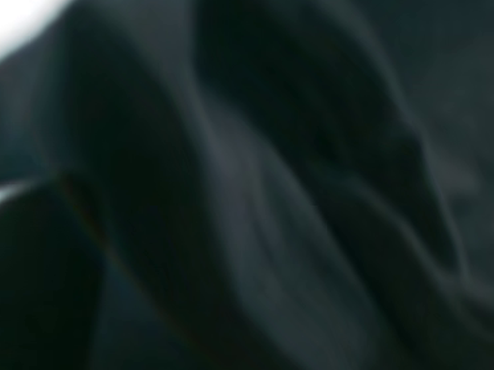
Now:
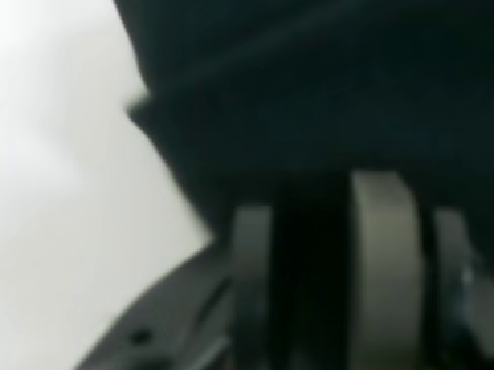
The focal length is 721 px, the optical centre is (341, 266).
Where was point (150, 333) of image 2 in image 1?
on the gripper
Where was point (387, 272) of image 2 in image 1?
moved
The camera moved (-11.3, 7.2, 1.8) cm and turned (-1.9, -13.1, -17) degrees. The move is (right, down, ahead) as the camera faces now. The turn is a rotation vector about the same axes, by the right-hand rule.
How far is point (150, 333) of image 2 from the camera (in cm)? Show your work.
Same point in image 1: it moves with the camera, so can't triangulate
Depth by eye ≈ 8.9 cm
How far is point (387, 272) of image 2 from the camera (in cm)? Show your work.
Same point in image 1: it moved, so can't triangulate
Depth by eye ≈ 9.0 cm
